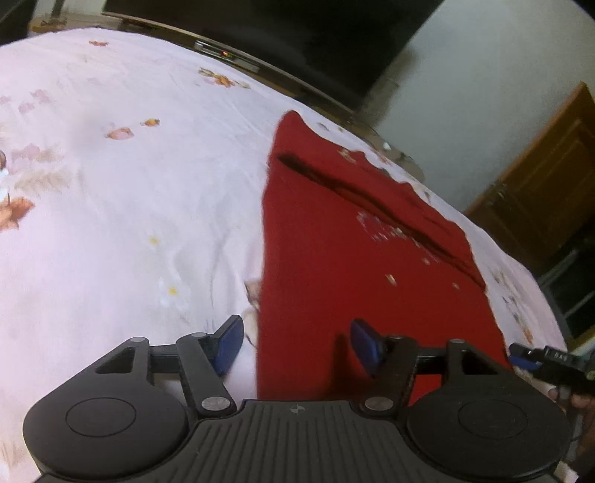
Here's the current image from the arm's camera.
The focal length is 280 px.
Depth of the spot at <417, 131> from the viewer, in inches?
roughly 48.5 inches
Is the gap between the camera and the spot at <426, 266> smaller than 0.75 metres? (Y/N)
Y
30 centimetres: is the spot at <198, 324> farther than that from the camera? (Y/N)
N
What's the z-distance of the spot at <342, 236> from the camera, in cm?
roughly 26.2 centimetres
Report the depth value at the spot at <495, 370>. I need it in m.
roughly 0.068 metres
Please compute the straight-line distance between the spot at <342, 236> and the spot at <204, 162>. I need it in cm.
roughly 14.6 centimetres
